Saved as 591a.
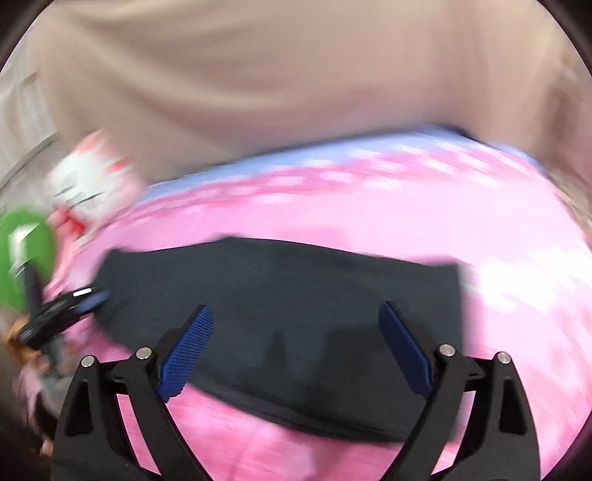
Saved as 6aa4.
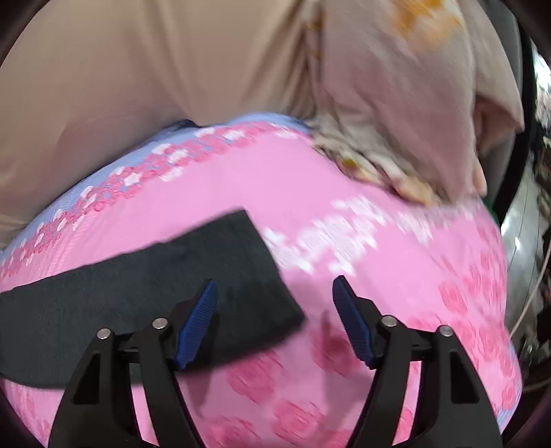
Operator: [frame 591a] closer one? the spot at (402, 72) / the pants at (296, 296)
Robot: The pants at (296, 296)
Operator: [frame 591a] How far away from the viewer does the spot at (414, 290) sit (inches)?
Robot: 7.9 inches
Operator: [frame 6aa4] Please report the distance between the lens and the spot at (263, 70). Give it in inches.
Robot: 13.1 inches
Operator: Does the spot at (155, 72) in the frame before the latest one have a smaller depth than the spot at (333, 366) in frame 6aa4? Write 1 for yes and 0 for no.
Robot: 0
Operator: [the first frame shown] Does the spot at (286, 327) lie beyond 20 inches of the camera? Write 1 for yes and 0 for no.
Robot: 0
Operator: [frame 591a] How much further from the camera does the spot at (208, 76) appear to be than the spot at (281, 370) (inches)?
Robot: 7.4 inches
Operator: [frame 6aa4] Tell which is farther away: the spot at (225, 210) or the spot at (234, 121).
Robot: The spot at (234, 121)
